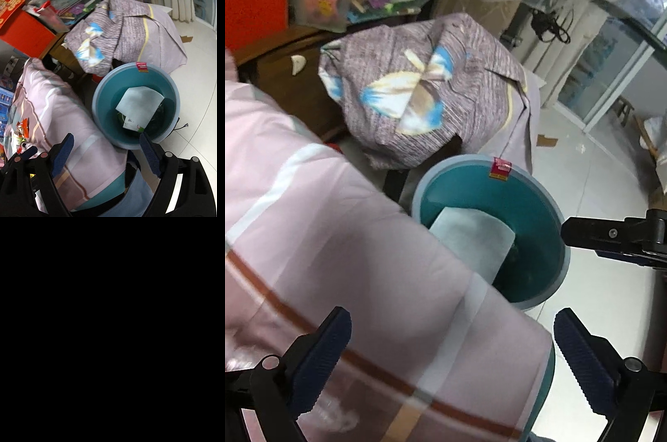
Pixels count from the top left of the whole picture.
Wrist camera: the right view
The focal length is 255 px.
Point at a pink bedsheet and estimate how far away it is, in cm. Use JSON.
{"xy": [272, 204], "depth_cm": 18.6}
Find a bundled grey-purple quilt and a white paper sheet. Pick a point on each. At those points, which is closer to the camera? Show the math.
Bundled grey-purple quilt: pixel (425, 92), depth ≈ 31.0 cm
White paper sheet: pixel (470, 237), depth ≈ 43.5 cm
Depths: 31.0 < 43.5
Closer: bundled grey-purple quilt
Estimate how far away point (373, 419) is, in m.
0.14
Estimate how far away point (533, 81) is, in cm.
50.5
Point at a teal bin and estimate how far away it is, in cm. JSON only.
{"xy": [541, 204], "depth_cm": 39.1}
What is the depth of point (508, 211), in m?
0.45
